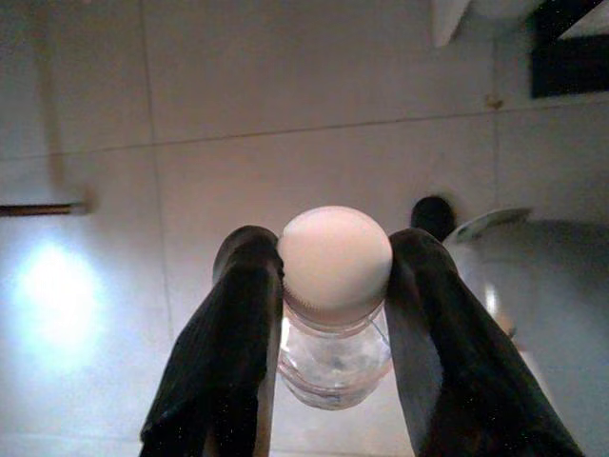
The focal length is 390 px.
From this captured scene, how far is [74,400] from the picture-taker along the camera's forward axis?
771mm

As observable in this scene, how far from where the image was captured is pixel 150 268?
70.4 cm

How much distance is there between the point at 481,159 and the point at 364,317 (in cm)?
56.8

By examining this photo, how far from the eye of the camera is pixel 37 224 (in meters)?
0.738

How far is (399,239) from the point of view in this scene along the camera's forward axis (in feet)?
0.300

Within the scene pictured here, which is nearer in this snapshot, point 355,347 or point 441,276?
point 441,276

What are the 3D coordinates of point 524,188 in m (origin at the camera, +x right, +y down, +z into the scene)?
(0.329, -0.057, 0.576)

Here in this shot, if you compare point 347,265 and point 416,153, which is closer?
point 347,265

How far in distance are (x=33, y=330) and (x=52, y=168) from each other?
0.331m

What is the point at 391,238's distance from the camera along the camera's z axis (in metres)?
0.095

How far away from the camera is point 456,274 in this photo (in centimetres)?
7.6

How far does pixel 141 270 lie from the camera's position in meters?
0.708

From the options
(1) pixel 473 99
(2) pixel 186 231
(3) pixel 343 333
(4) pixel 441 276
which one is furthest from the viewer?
(2) pixel 186 231

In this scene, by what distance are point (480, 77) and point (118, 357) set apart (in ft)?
2.629

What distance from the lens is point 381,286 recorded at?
0.088 m

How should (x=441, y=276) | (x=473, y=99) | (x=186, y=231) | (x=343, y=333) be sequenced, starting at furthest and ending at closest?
1. (x=186, y=231)
2. (x=473, y=99)
3. (x=343, y=333)
4. (x=441, y=276)

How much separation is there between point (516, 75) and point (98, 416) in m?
0.965

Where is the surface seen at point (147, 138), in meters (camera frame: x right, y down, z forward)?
(-0.278, -0.153, 0.674)

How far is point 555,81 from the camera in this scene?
0.543m

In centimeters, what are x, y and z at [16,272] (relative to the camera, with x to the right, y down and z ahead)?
(-57.6, 9.3, 76.1)

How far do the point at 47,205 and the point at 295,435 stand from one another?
60.7 cm

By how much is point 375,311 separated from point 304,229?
26mm
